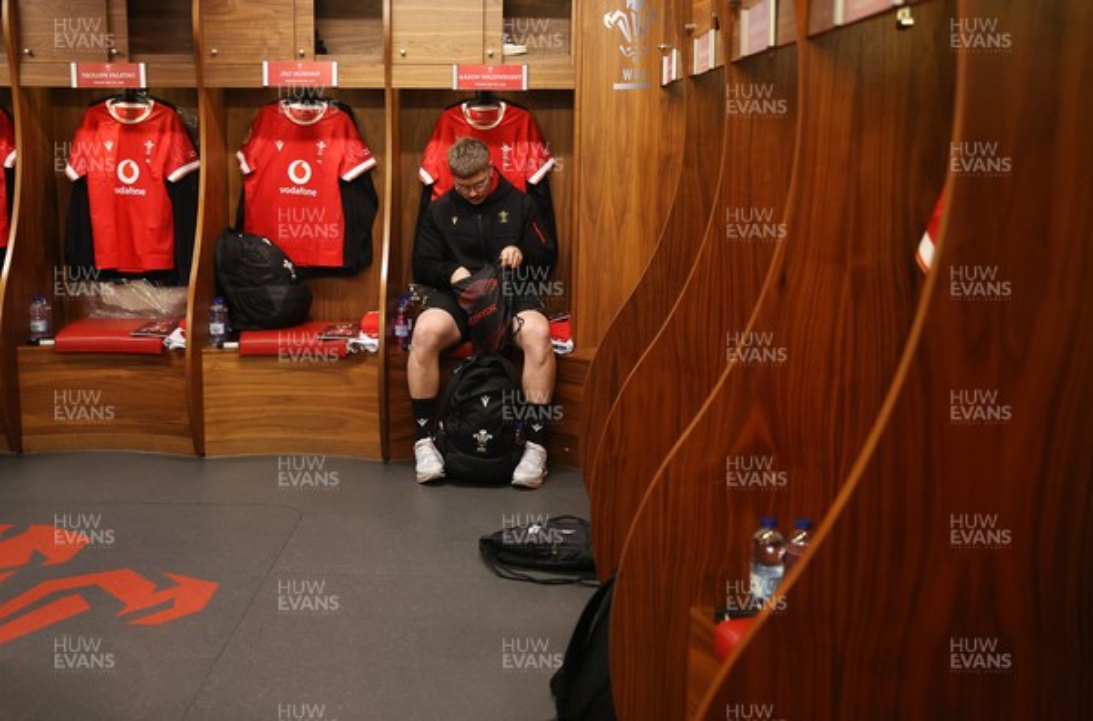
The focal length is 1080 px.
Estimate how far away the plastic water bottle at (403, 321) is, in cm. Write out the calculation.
Edge pixels: (405, 292), (400, 349)
Real span ≈ 23.9 cm
Span in pixels = sqrt((405 - 400)^2 + (349 - 292)^2) = 57 px
Depth = focal length * real span / span in pixels = 1080 * 23.9 / 57 = 452.8 cm
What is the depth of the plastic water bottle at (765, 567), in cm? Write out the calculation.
Edge pixels: (767, 516), (760, 606)
Real span ≈ 15.0 cm
Span in pixels = sqrt((767 - 760)^2 + (606 - 516)^2) = 90 px
Depth = focal length * real span / span in pixels = 1080 * 15.0 / 90 = 180.0 cm
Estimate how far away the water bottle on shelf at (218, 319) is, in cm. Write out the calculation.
Edge pixels: (215, 297), (222, 347)
Real span ≈ 21.4 cm
Span in pixels = sqrt((222 - 215)^2 + (347 - 297)^2) = 50 px
Depth = focal length * real span / span in pixels = 1080 * 21.4 / 50 = 462.2 cm
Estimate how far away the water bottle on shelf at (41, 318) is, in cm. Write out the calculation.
Edge pixels: (38, 294), (40, 342)
Real span ≈ 20.5 cm
Span in pixels = sqrt((40 - 38)^2 + (342 - 294)^2) = 48 px
Depth = focal length * real span / span in pixels = 1080 * 20.5 / 48 = 461.2 cm
